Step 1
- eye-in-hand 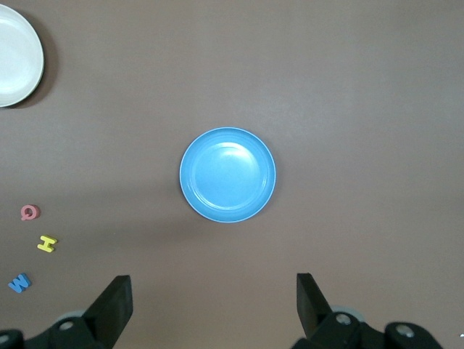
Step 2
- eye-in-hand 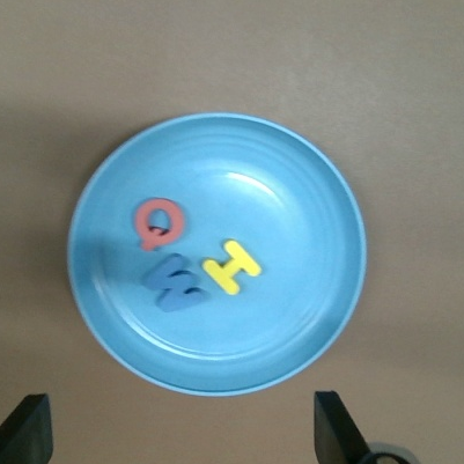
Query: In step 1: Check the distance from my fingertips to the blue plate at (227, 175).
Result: 0.437 meters
